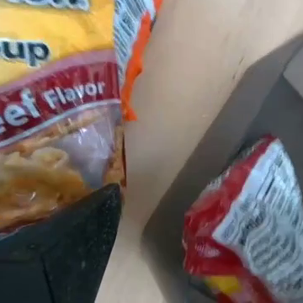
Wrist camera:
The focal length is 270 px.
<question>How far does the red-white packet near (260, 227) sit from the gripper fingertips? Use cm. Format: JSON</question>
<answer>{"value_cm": 3.3}</answer>
